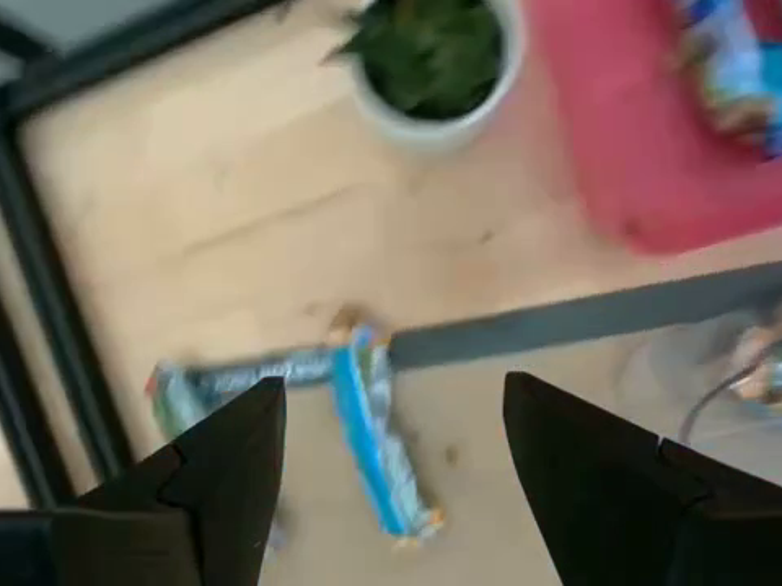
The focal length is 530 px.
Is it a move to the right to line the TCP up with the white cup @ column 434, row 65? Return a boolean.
true
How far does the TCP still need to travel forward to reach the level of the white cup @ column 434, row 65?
Estimated 5.4 inches.
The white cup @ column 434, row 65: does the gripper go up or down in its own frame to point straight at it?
You'd move up.
